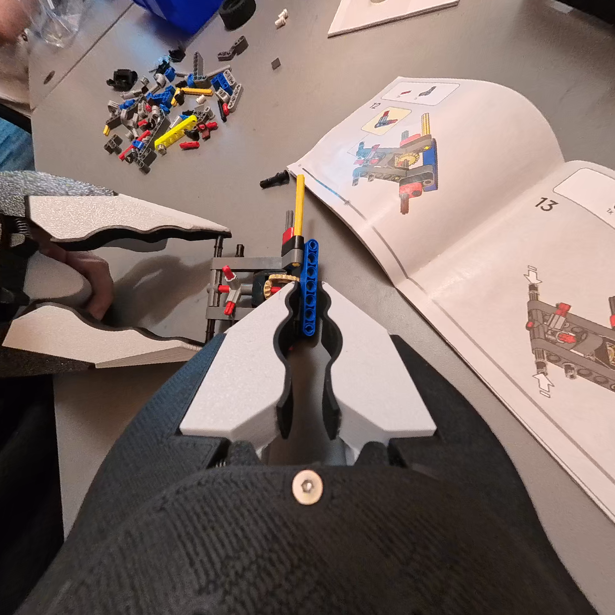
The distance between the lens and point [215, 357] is 8.4 cm.
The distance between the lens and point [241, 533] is 4.4 cm.
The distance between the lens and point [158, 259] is 22.7 cm.
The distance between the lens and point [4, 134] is 307.2 cm.
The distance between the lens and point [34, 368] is 13.1 cm.
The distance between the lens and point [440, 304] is 13.2 cm.
